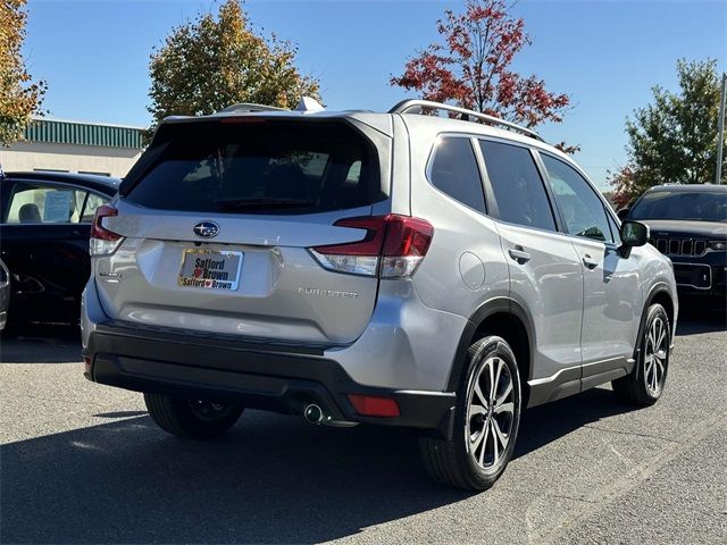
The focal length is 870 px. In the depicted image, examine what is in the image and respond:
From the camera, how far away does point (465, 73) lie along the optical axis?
92.9 ft

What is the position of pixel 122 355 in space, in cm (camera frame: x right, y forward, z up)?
(-116, 419, -40)

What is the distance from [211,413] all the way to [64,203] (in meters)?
3.95

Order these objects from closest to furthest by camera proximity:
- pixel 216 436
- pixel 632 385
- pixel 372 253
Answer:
pixel 372 253 < pixel 216 436 < pixel 632 385

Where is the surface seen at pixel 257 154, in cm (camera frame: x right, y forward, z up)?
(-51, 421, 57)

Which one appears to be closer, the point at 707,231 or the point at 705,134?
the point at 707,231

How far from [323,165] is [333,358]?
0.92 m

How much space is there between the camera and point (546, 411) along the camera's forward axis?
6.51 metres

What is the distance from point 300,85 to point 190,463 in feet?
76.9

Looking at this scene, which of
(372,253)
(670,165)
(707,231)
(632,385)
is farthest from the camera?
(670,165)

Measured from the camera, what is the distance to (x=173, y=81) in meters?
26.0

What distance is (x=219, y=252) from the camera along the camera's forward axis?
13.1 feet

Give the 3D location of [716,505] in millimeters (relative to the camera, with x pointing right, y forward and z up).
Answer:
(1783, 4398, -1180)

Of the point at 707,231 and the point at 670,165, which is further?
the point at 670,165

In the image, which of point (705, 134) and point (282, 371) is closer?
point (282, 371)

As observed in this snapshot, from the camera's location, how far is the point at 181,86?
2612 cm

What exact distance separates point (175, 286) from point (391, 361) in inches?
43.4

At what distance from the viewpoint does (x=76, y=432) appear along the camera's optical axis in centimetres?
541

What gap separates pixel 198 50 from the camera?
26.0 m

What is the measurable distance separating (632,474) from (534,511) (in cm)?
95

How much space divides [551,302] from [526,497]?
44.7 inches

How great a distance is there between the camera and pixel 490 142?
4910 mm

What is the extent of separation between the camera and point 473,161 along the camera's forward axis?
15.3ft
